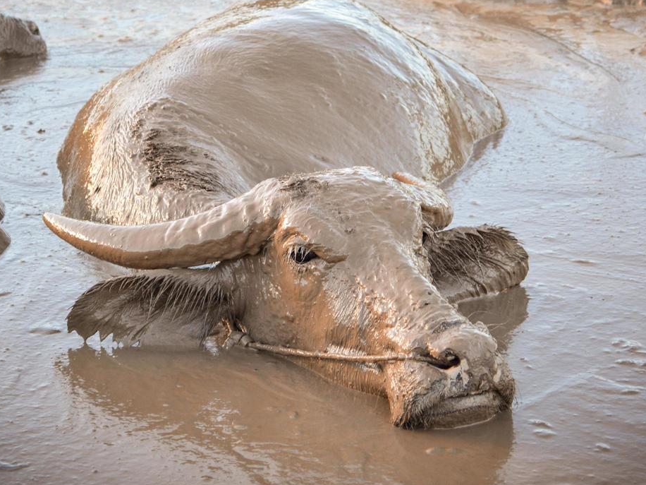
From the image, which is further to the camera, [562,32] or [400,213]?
[562,32]

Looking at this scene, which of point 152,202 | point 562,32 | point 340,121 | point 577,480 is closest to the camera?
point 577,480

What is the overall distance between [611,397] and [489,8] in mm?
6003

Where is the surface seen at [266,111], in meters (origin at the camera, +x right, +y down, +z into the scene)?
(-0.27, -0.62, 4.98)

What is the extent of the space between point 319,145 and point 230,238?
142cm

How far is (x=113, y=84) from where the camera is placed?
5584 mm

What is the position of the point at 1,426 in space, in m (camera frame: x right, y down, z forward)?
(-1.08, 0.62, 3.57)

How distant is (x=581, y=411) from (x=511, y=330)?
2.06ft

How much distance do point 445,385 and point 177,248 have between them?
105cm

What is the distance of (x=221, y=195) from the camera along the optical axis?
13.6 feet

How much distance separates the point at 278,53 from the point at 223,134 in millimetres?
847

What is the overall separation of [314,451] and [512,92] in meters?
4.41

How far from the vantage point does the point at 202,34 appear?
18.5 feet

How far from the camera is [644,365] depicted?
3.80 m

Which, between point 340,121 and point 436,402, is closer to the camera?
point 436,402

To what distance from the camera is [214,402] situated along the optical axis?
3.67 meters

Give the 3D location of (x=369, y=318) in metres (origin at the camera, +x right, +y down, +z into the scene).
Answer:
(0.15, 0.25, 3.47)

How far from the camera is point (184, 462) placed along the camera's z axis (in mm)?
3349

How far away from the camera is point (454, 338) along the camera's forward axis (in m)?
3.20

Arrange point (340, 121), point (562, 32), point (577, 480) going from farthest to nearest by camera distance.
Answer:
point (562, 32)
point (340, 121)
point (577, 480)

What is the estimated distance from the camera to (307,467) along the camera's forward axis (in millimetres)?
3296

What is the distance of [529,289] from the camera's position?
4430 millimetres

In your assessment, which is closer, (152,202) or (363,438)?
(363,438)
